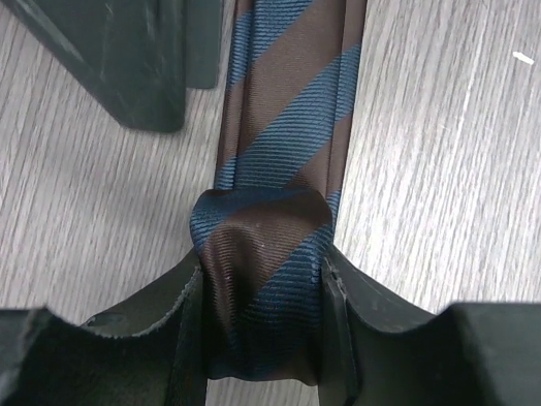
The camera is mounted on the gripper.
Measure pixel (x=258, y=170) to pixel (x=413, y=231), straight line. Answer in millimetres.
Roughly 64 mm
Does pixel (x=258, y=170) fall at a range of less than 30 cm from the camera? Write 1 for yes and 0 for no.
1
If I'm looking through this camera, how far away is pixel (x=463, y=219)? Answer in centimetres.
Roughly 15.6 cm
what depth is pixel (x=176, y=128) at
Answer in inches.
Roughly 6.2 in
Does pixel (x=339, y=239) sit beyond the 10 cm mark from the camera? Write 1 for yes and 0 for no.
1
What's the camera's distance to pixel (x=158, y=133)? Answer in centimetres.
Roughly 15.7 cm
